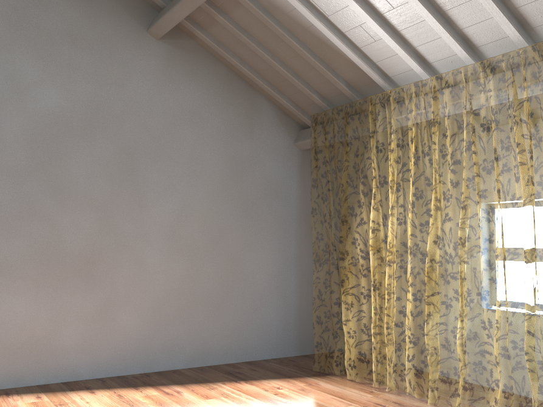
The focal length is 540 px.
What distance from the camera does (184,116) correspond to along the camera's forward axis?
17.7 ft

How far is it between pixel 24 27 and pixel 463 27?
3.58 metres

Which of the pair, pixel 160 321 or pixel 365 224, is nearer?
pixel 160 321

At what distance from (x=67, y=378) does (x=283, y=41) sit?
11.6ft

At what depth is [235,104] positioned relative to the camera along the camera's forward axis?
225 inches

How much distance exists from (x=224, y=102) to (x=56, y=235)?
2160 millimetres

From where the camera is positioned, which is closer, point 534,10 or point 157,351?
point 534,10

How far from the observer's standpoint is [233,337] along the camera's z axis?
5.54 metres

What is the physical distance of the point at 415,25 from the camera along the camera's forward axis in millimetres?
4124

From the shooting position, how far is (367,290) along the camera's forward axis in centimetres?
1502

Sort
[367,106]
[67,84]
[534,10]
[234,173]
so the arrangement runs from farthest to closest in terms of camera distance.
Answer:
1. [367,106]
2. [234,173]
3. [67,84]
4. [534,10]

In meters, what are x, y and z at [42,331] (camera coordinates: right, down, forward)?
(-1.92, 1.08, 4.51)

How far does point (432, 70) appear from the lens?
14.7ft

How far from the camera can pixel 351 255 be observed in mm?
22619

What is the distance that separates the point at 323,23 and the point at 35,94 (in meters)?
2.52

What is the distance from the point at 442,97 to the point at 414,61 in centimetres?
935

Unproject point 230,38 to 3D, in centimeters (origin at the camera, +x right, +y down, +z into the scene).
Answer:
(-40, -161, 523)

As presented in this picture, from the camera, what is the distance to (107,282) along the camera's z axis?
484 cm

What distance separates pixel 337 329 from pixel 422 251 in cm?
365

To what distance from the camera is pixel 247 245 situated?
5696 mm

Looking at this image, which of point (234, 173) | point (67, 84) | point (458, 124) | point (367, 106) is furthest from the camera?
point (367, 106)

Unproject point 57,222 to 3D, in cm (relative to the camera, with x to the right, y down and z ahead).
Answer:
(-185, 17, 463)

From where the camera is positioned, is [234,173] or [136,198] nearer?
[136,198]
